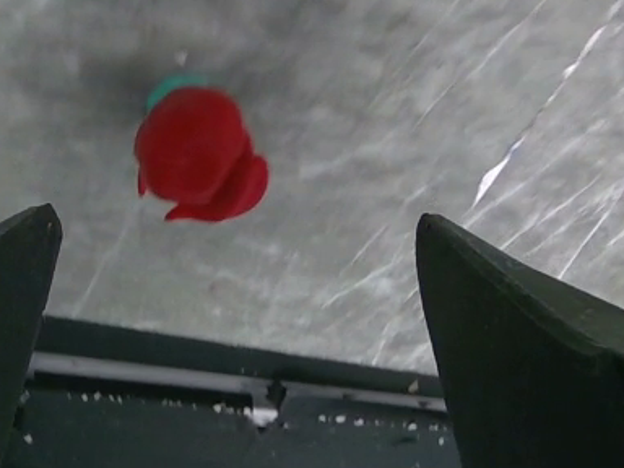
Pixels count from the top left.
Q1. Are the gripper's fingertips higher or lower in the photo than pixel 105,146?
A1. lower

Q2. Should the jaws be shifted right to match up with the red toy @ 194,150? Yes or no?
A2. no

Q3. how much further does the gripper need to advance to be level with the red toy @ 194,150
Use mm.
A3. ~27mm

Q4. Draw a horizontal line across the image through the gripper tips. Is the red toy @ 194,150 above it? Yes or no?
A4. yes

